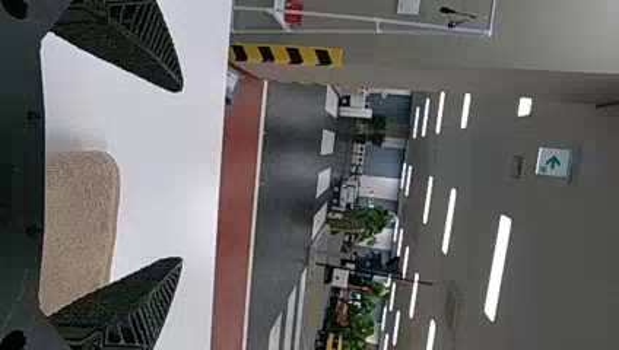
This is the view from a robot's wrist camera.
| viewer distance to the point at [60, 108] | 26 centimetres |
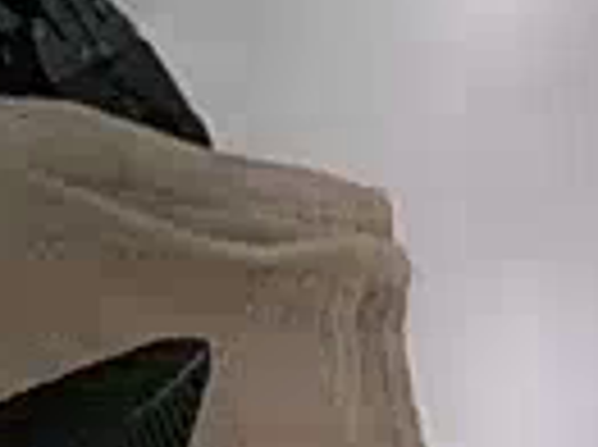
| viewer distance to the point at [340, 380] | 30 centimetres |
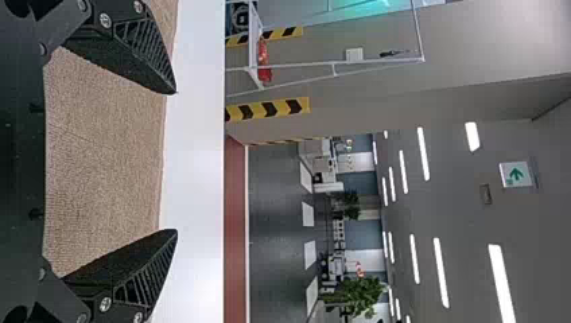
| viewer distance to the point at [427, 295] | 685 centimetres |
